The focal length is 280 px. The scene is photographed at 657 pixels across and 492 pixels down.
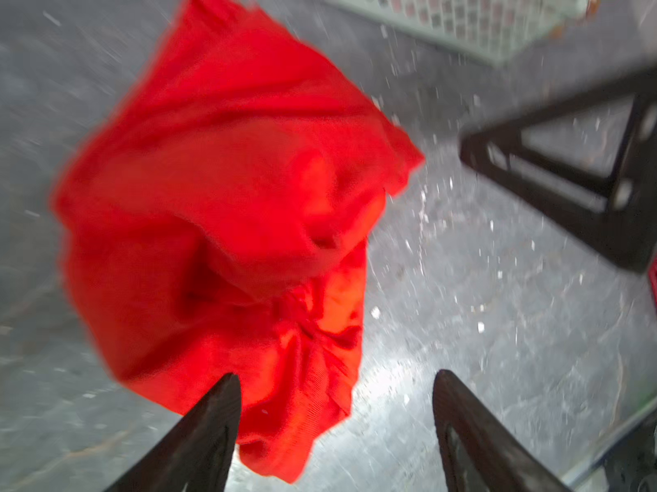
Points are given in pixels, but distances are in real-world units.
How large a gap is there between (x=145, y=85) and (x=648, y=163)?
0.866 feet

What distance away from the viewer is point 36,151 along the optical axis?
18.1 cm

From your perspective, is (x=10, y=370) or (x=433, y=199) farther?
(x=433, y=199)

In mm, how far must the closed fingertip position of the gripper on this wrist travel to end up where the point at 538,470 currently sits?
56

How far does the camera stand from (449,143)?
27.8cm

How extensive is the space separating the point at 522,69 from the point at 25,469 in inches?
21.34

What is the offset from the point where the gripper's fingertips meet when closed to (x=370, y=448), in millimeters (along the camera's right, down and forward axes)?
(31, 103, 128)

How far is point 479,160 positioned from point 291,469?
202mm

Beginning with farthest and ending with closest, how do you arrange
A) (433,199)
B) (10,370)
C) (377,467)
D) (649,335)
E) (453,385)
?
(649,335) > (433,199) > (377,467) > (10,370) > (453,385)

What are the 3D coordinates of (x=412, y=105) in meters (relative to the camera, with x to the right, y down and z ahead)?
(0.085, -0.132, 0.269)

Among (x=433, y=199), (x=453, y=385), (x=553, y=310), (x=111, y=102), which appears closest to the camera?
(x=453, y=385)

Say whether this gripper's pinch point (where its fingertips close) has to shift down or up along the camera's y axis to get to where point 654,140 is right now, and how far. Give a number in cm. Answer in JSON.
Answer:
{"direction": "up", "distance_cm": 7.8}

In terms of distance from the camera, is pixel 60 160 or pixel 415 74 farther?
pixel 415 74

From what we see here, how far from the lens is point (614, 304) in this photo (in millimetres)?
323

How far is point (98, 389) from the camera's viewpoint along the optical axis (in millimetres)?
179

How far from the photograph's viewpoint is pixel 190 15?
0.676 feet

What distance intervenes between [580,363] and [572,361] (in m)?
0.01

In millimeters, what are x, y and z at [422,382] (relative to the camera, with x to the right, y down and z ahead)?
(82, 111, 242)

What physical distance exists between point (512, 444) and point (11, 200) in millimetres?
270

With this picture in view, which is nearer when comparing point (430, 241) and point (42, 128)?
point (42, 128)

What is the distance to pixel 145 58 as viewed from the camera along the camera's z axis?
0.20 meters

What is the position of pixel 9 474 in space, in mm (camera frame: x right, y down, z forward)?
(-176, 118, 164)

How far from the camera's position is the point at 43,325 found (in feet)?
0.57

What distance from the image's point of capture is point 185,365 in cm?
14.7

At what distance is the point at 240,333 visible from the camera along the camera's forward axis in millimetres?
168

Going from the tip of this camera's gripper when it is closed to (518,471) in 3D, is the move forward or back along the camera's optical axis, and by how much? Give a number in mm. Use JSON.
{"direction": "back", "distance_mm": 39}

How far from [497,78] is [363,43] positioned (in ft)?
0.56
